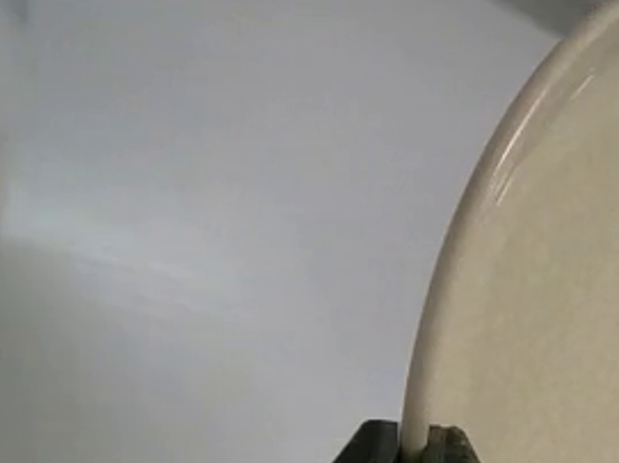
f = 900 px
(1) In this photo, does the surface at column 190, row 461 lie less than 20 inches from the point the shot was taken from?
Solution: yes
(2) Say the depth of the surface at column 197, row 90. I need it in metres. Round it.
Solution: approx. 0.36 metres
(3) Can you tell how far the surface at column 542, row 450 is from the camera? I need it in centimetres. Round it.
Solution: approx. 16 centimetres
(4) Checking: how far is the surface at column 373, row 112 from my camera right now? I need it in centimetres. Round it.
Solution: approx. 41 centimetres
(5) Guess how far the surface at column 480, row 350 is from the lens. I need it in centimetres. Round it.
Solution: approx. 15 centimetres
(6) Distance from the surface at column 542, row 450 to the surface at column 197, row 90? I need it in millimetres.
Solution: approx. 234 millimetres
